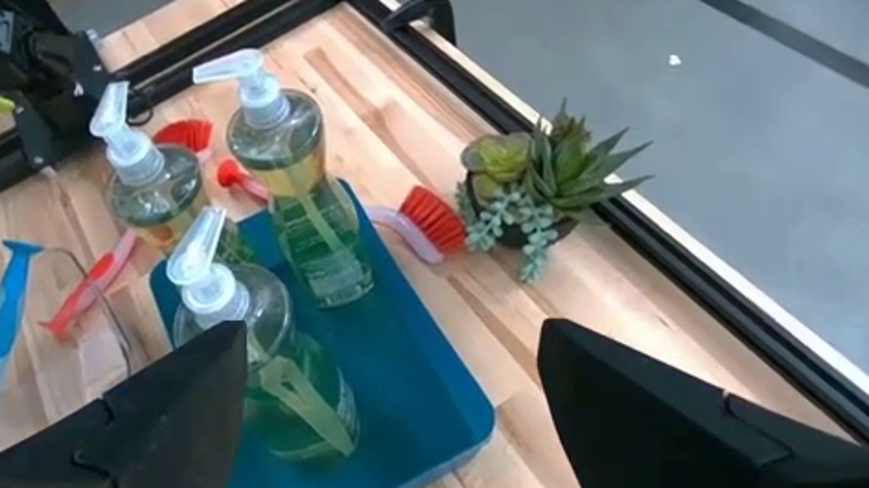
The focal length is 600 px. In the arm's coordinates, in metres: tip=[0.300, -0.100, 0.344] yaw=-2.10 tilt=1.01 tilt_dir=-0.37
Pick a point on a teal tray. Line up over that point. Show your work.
Teal tray: pixel (428, 411)
Spot straight below the gripper: below the image
Offset right in the image ≈ -0.032 m
Offset up in the image ≈ 0.111 m
Image right, in the arm's axes = (cos(yaw), sin(yaw)) = (cos(-2.10), sin(-2.10)) = (-0.505, -0.863)
Image up, in the arm's axes = (-sin(yaw), cos(yaw)) = (0.863, -0.505)
Move = offset right · image right + offset up · image up = -0.032 · (-0.505, -0.863) + 0.111 · (0.863, -0.505) = (0.112, -0.028) m
Target = tip + move = (0.300, -0.100) + (0.112, -0.028) = (0.412, -0.128) m
Length of the move = √(0.112² + (-0.028)²) = 0.115 m
Lined up to begin with (within 0.02 m)? 0.115 ≥ 0.02, so no
